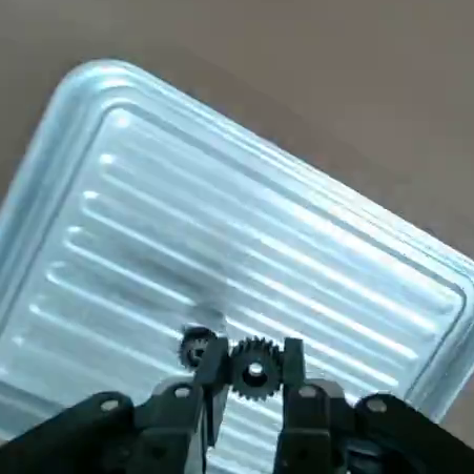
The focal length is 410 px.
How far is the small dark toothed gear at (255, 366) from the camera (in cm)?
15.2
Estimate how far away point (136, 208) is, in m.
0.203
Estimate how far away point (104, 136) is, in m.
0.193
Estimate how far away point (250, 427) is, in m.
0.236
